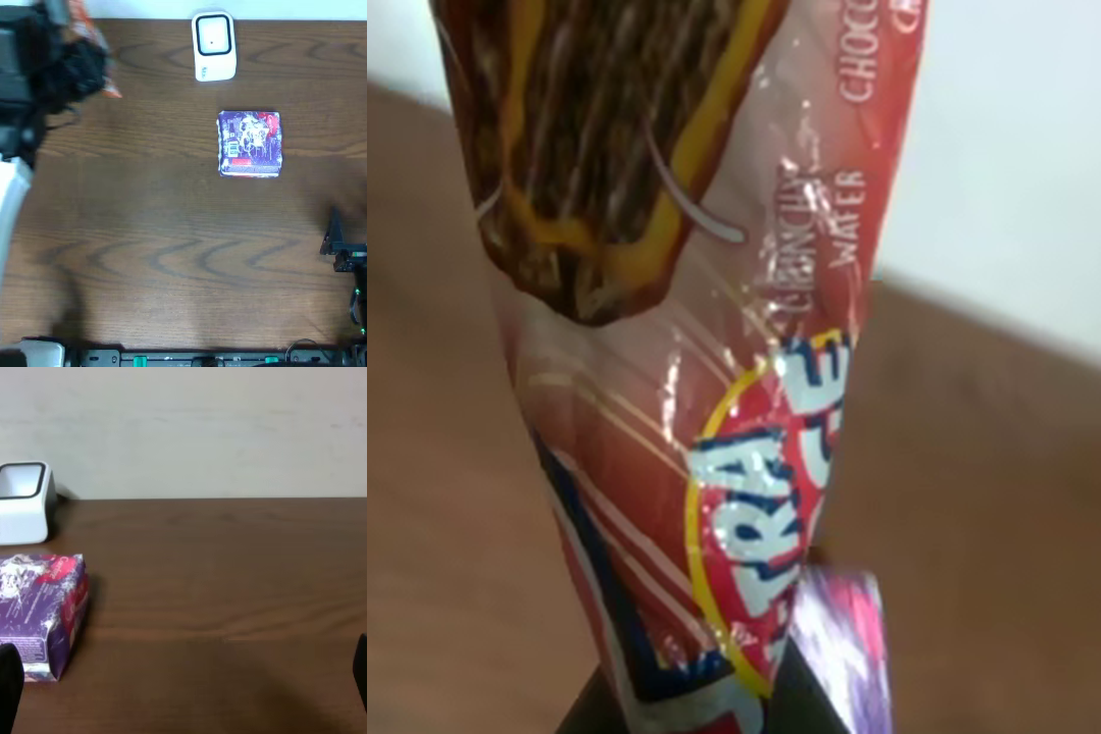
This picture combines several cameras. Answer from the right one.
The red wafer packet at pixel [672, 273]: less than 0.9 inches from camera? -> no
Estimate the camera's range to the spot at [455, 647]. -> 14.7 inches
What's the z-distance of the spot at [1044, 72] from the camera? -> 18.6 inches
Of the two, the spot at [493, 621] and the spot at [866, 409], which one is farther back? -> the spot at [866, 409]
